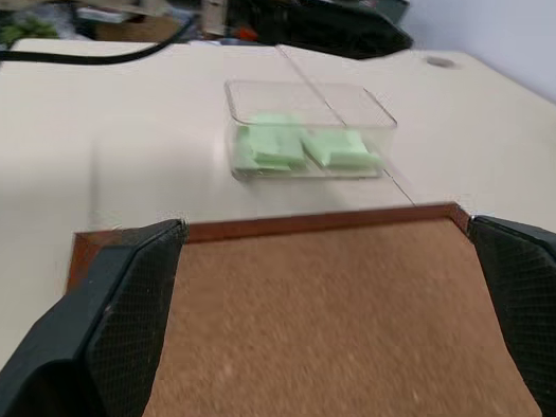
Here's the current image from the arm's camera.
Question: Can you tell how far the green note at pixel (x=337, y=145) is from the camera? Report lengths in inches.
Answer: 16 in, roughly.

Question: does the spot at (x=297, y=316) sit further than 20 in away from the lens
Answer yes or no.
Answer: no

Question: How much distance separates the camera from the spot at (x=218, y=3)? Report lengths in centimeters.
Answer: 22 cm from the camera.

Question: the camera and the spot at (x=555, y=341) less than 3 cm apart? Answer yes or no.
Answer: no

